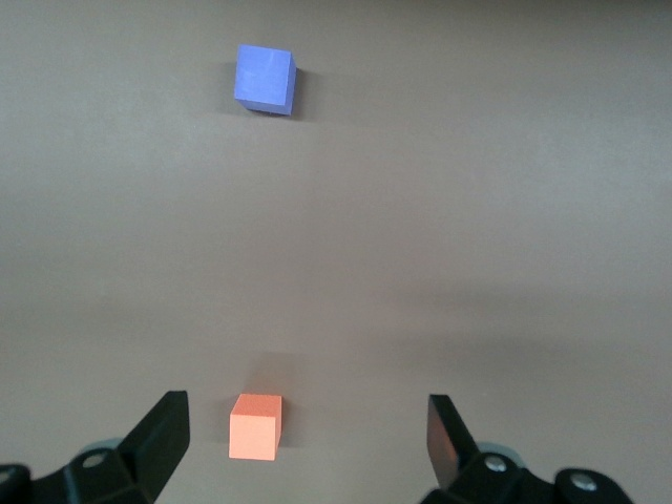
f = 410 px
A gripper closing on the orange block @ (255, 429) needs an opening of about 6.5 cm.
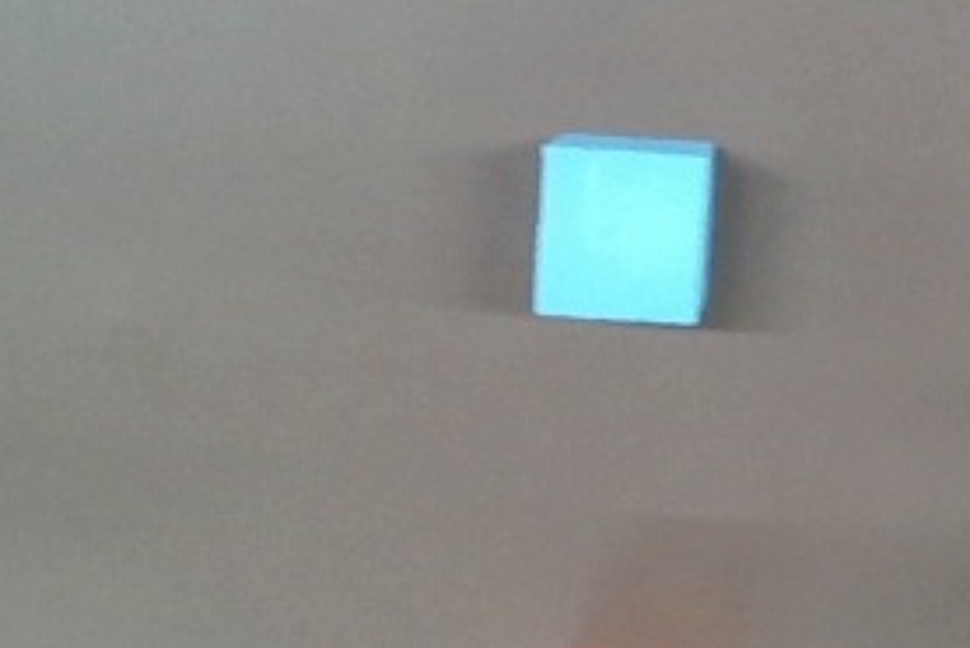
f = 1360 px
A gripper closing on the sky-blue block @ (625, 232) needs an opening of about 6.1 cm.
